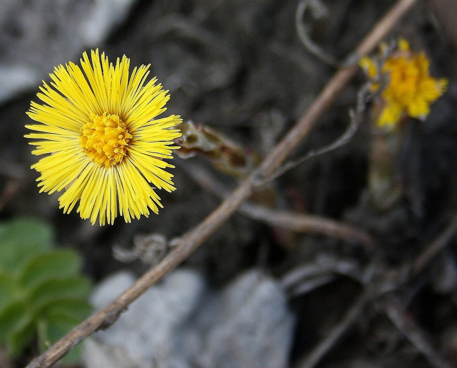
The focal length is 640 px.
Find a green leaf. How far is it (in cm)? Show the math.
Location: (50, 267)
Endpoints: (19, 277), (79, 257)
Size in pixels = √((79 - 19)² + (277 - 257)²) = 63 px
Real size ≈ 1.2 cm
Depth = focal length × real size / size in pixels = 640 × 1.2 / 63 = 12.2 cm
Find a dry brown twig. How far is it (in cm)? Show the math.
Location: (284, 216)
Endpoints: (182, 167), (374, 246)
Size in pixels = √((374 - 182)² + (246 - 167)²) = 208 px
Real size ≈ 4.0 cm
Depth = focal length × real size / size in pixels = 640 × 4.0 / 208 = 12.3 cm
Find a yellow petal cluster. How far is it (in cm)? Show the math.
Location: (103, 139)
Endpoints: (83, 53), (127, 222)
Size in pixels = √((127 - 83)² + (222 - 53)²) = 175 px
Real size ≈ 2.6 cm
Depth = focal length × real size / size in pixels = 640 × 2.6 / 175 = 9.5 cm
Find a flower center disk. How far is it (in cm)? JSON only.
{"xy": [105, 139], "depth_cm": 9.9}
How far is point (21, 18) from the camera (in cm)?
14.9
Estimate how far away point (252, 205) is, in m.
0.125
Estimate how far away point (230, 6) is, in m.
0.147
